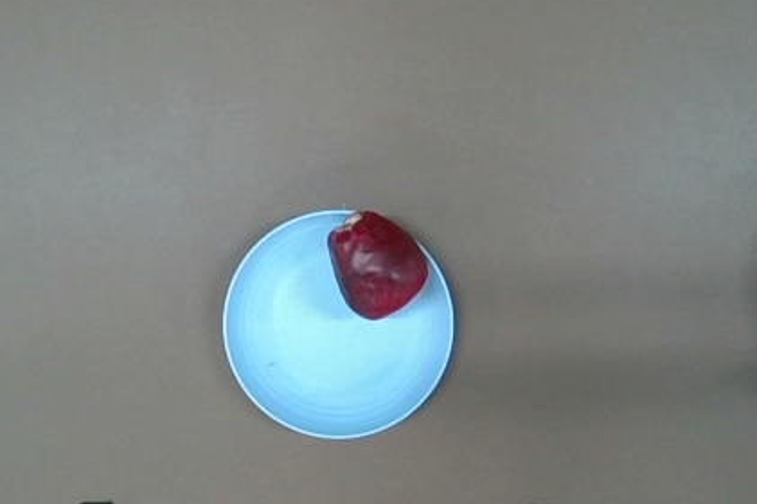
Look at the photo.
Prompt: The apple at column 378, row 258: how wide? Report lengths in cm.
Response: about 8.1 centimeters

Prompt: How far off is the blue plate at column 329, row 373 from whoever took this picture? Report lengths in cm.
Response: about 62.6 centimeters

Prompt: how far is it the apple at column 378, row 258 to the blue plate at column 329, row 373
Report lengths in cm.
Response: about 14.2 centimeters

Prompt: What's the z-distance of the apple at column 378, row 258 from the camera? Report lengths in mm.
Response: about 534 millimeters

